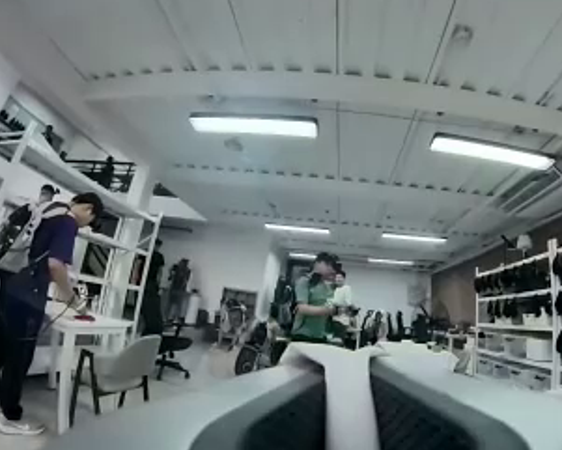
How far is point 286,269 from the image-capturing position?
19.254ft

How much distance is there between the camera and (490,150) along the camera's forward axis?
6.336ft

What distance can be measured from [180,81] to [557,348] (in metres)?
4.62

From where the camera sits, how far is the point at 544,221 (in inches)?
121.19

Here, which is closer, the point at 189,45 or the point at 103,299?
the point at 189,45

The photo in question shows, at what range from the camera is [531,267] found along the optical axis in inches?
103.54

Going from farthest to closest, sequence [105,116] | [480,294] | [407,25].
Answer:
[480,294]
[105,116]
[407,25]

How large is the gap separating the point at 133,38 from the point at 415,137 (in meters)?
2.86

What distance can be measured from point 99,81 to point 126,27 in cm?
90.3

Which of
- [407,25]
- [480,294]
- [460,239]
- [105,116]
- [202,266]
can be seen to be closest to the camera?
[407,25]

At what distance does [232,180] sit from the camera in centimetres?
439.7

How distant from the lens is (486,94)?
1.82 meters

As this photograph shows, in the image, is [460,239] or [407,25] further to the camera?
[460,239]

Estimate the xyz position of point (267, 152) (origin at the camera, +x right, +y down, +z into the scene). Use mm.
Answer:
(-185, -941, 3629)

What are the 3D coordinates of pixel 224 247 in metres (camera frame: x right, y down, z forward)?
(-1.140, 0.452, 5.808)

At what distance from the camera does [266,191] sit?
4.78m

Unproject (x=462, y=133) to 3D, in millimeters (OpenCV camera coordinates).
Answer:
(1811, -958, 2391)

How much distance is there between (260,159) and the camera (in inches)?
152.63

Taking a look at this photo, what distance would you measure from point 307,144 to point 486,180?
8.070 ft

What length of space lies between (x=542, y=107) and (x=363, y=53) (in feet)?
5.58

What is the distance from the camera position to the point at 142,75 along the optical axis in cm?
252.4

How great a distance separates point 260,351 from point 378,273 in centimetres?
292.5

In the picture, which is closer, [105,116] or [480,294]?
[105,116]
